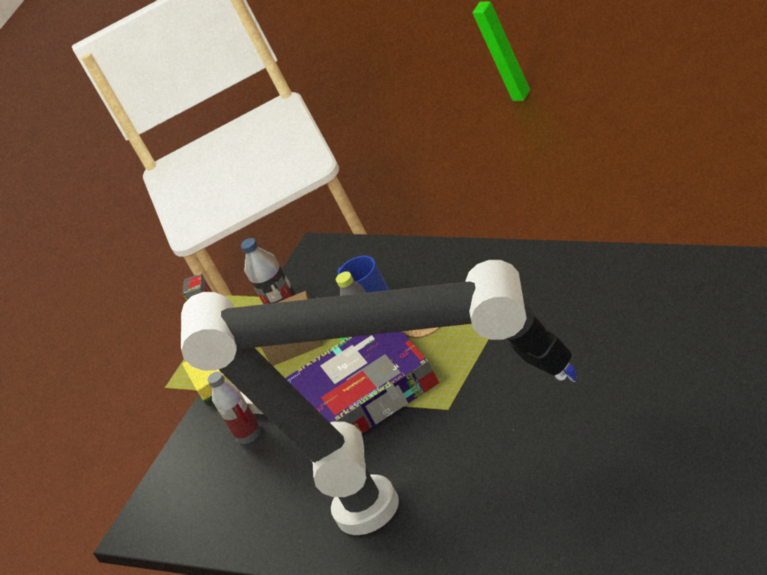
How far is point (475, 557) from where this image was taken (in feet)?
13.366

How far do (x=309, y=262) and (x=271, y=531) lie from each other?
0.753m

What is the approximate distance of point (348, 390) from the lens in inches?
174.89

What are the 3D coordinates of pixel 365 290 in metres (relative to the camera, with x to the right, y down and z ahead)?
(-0.035, 0.005, 4.621)

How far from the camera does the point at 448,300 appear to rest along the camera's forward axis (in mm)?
3903

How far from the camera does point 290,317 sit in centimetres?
394.0

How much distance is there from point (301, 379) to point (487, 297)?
0.749 metres

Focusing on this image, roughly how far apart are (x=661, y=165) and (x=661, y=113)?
21.1 centimetres

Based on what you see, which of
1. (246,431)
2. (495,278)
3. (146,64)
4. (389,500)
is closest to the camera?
(495,278)

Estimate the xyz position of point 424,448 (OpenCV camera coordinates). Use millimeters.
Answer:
(74, 291, 4331)

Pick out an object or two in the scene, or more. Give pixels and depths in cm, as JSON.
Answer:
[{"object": "box", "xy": [365, 379], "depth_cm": 444.8}]

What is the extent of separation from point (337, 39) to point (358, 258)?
2.399m

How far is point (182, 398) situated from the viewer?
19.642 ft

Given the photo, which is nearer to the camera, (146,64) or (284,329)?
(284,329)

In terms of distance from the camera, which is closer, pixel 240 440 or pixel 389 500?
pixel 389 500

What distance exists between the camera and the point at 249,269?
15.426 feet

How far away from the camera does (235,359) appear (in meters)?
3.994

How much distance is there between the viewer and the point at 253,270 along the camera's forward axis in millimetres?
4697
